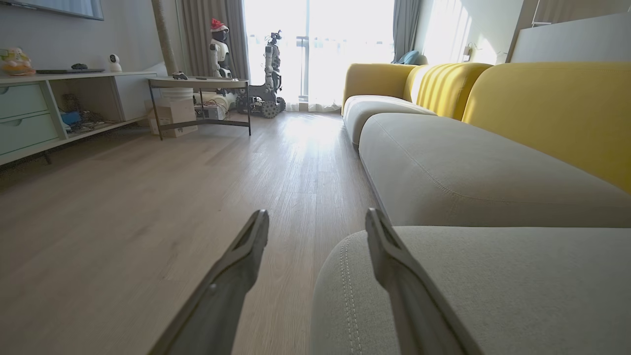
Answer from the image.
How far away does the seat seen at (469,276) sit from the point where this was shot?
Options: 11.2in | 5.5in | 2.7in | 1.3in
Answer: 11.2in
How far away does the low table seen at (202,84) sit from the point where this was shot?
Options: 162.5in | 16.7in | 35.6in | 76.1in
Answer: 76.1in
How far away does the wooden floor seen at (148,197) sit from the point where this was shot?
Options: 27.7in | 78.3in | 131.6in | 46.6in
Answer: 46.6in
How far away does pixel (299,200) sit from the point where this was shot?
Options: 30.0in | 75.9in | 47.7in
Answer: 47.7in
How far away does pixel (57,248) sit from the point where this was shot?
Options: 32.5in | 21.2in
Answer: 32.5in
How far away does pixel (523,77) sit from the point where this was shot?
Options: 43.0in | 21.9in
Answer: 43.0in
